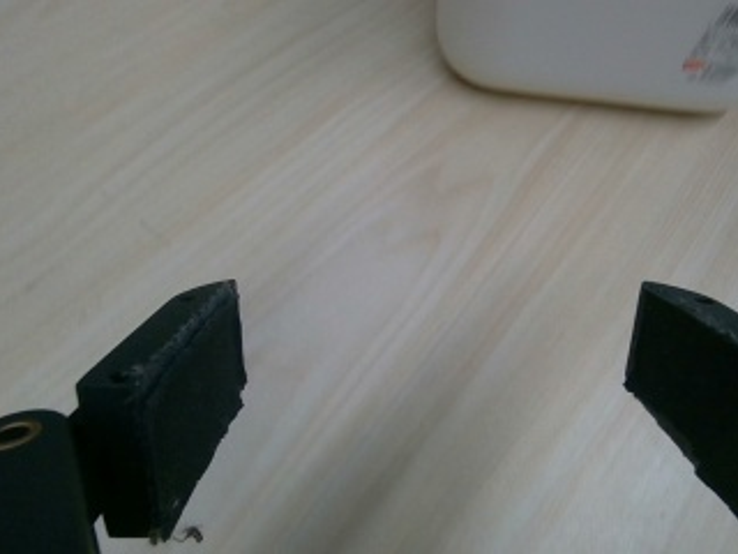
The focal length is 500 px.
### Which has the larger depth value, the barcode label located at (725, 47) or pixel (420, 24)?
Pixel (420, 24) is further away.

### Find the real distance, not the image one, between pixel (420, 24) and the barcode label located at (725, 47).
Roughly 15.1 cm.

### For pixel (109, 308) and pixel (674, 400), whose distance to the camera is larger?
Pixel (109, 308) is the farther one.

### Give me the depth of pixel (109, 241).
Its depth is about 21.4 cm.

### Pixel (148, 188) vs pixel (123, 418), which is nearer the lens?
Pixel (123, 418) is nearer the lens.

### Distance of pixel (473, 70) from the lens?
Pixel (473, 70) sits about 24.2 cm away.

### Could you work out the distance between pixel (473, 70) and pixel (123, 418)?
roughly 22.9 cm

